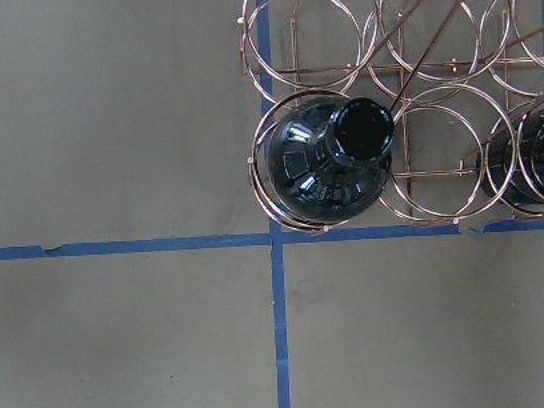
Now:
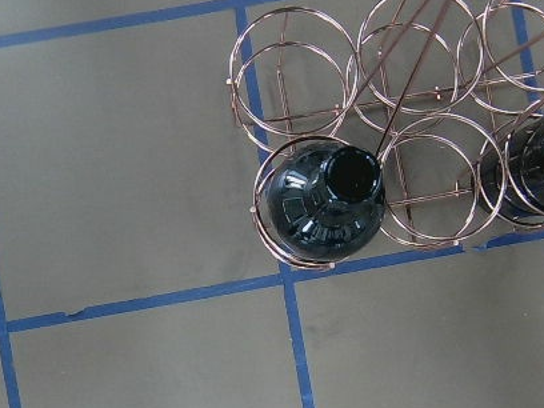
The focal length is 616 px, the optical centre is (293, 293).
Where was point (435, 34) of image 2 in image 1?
[461, 1]
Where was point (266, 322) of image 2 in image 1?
[249, 281]
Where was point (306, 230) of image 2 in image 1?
[304, 186]
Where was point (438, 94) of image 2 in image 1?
[454, 66]
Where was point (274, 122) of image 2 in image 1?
[281, 73]
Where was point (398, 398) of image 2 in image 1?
[374, 373]
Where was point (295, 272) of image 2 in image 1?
[285, 233]
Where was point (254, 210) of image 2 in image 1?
[251, 161]
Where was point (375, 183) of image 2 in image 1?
[386, 140]
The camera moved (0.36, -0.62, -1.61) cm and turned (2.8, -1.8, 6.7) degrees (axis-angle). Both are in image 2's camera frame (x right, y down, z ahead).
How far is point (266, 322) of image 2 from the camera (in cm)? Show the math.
Match in image 1: (249, 281)
Lens distortion: small
Without the rotation = (249, 281) rotated by (-2.8, 1.8, -6.7) degrees = (269, 315)
Parallax in y = 315 - 322 = -7 px, too small to triangulate
Depth by eye ≈ 53.0 cm
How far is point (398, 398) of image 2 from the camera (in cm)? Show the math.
Match in image 1: (374, 373)
Lens distortion: small
Without the rotation = (374, 373) rotated by (-2.8, 1.8, -6.7) degrees = (405, 393)
Parallax in x = 405 - 398 = 7 px, too small to triangulate
Depth by eye ≈ 53.5 cm
